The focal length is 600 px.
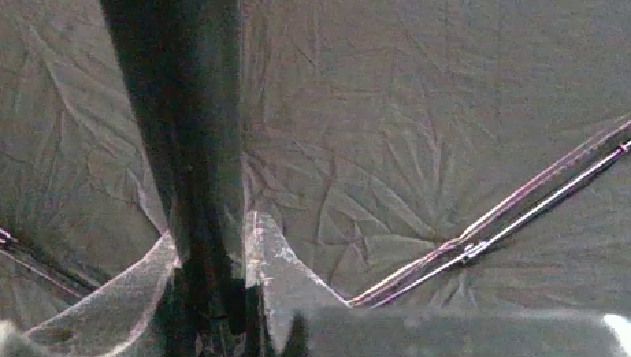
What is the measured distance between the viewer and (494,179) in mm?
300

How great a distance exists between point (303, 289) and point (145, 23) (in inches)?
2.10

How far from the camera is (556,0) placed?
1.069 ft

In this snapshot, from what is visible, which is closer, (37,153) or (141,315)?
(141,315)

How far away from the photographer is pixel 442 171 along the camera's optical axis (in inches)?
11.72

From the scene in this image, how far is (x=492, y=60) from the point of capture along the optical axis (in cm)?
31.5

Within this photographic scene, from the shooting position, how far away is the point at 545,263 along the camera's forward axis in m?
0.292

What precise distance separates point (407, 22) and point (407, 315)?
0.978ft

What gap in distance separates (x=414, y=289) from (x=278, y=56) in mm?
132

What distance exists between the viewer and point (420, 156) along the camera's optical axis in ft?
0.980

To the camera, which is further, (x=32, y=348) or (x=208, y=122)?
(x=208, y=122)

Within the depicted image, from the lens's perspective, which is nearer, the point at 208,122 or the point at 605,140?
the point at 208,122

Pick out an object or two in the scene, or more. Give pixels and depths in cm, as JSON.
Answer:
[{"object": "ribs", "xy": [545, 197], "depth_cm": 30.0}]

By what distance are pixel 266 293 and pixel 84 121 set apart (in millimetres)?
225

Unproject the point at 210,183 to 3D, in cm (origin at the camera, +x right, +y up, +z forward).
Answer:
(-1.3, -0.1, 7.0)

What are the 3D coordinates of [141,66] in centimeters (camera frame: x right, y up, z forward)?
(-1.6, 1.0, 5.3)

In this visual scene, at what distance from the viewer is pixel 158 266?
9.9 centimetres

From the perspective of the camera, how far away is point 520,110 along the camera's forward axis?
1.018ft
